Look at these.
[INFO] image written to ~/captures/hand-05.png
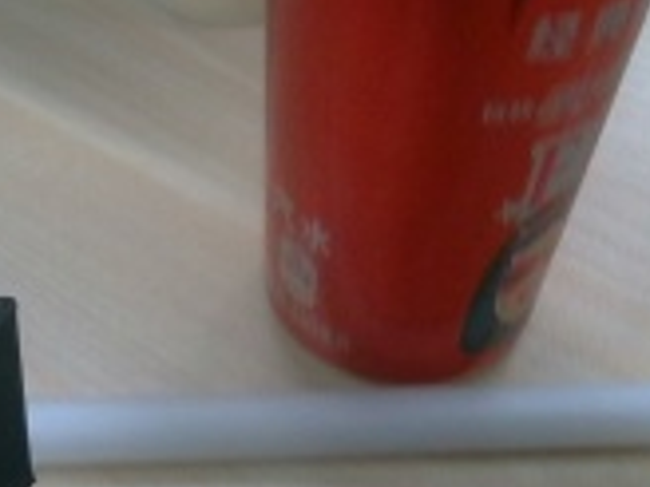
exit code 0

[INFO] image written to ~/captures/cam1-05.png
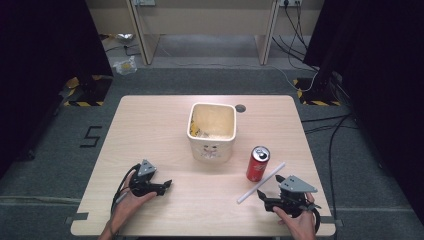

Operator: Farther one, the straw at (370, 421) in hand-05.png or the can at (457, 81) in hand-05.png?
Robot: The straw
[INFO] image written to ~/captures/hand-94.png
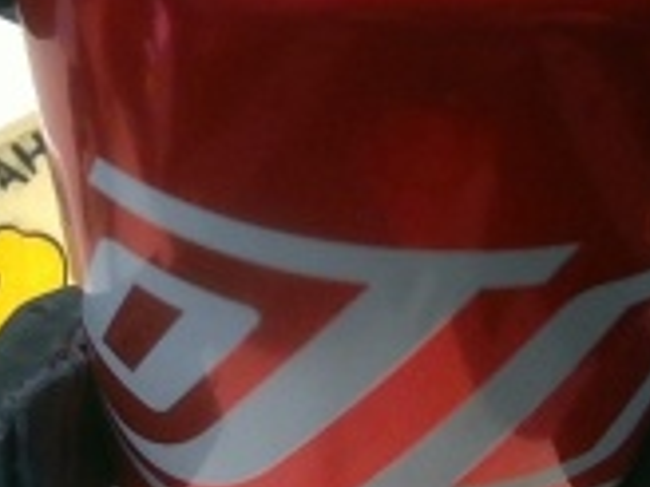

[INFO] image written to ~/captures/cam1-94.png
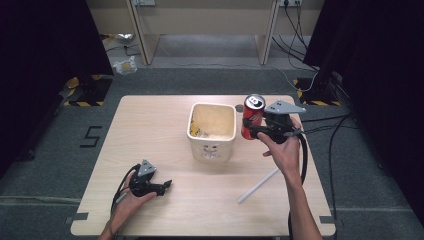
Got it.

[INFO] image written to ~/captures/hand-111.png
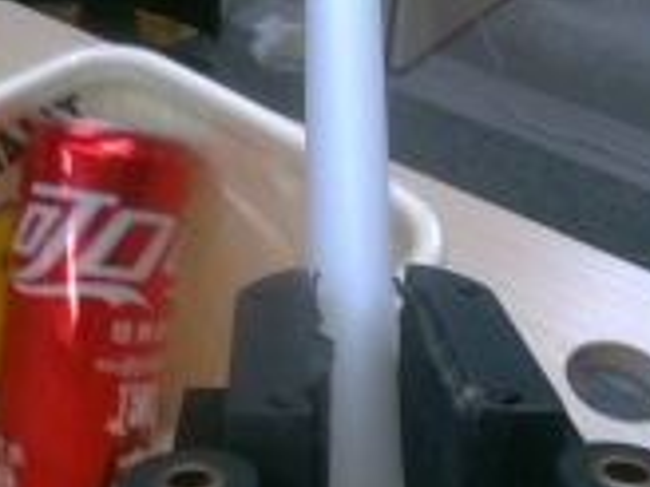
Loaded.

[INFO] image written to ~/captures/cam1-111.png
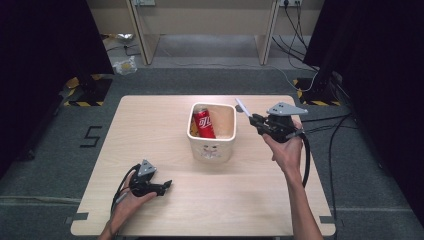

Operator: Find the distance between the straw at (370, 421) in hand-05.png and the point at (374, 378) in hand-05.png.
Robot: 0.5 in
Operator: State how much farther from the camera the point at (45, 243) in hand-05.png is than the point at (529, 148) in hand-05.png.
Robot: 2.4 in
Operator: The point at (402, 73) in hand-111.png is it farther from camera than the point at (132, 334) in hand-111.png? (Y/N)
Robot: Y
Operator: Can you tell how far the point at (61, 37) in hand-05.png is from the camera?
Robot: 9.7 in
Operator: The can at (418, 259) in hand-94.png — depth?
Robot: 2.2 in
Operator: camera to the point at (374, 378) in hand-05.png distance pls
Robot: 6.8 in
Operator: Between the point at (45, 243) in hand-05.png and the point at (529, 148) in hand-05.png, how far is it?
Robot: 4.5 in
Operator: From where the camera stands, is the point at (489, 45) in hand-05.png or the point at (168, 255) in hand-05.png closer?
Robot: The point at (489, 45) in hand-05.png
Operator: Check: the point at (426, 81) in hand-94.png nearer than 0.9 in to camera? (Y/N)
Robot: N
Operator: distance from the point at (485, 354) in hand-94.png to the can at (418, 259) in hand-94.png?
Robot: 0.4 in
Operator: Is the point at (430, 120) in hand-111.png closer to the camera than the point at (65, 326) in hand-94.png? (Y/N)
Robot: N
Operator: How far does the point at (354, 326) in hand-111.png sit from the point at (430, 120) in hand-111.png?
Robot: 67.8 in
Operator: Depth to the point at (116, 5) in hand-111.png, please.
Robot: 66.7 in
